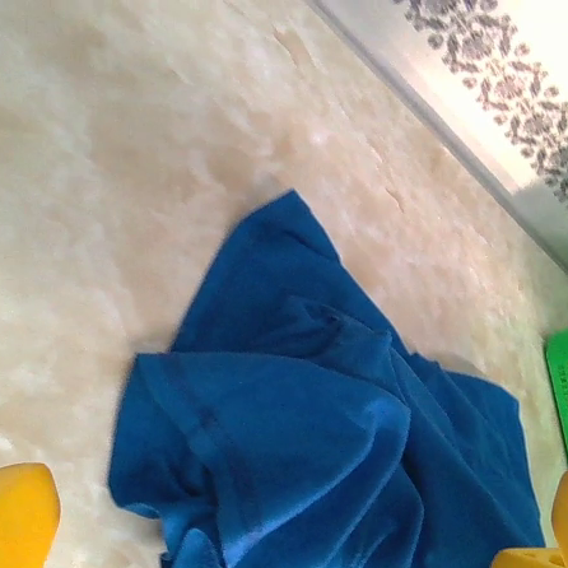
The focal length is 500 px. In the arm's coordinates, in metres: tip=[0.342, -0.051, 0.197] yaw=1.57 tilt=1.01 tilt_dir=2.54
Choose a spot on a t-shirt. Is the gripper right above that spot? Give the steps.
T-shirt: at (284, 471)
Where the gripper would land: (29, 480)
Gap right in the image ≈ 0.095 m
Gap up in the image ≈ 0.005 m
Image right, in the arm's axes = (cos(yaw), sin(yaw)) = (cos(1.57), sin(1.57)) = (0.001, 1.000)
Image up, in the arm's axes = (-sin(yaw), cos(yaw)) = (-1.000, 0.001)
Move = gap right × image right + gap up × image up = 0.095 × (0.001, 1.000) + 0.005 × (-1.000, 0.001) = (-0.005, 0.095) m
Goal = tip + move = (0.342, -0.051) + (-0.005, 0.095) = (0.337, 0.044) m
Length of the move = √((-0.005)² + 0.095²) = 0.095 m
Lined up (within 0.02 m)? 0.095 ≥ 0.02, so no
